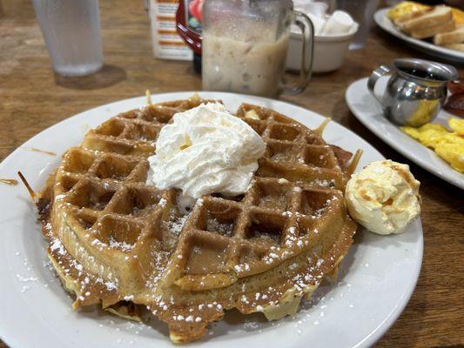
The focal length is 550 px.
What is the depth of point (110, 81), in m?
0.610
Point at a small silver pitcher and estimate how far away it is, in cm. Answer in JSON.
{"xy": [413, 90], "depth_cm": 50.5}
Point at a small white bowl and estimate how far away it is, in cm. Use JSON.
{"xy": [322, 51], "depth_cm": 62.6}
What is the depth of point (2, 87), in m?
0.580
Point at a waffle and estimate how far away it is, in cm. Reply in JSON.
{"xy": [202, 241], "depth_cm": 37.3}
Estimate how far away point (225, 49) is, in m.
0.518
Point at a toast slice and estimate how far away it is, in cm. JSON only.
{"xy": [427, 19], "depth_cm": 71.1}
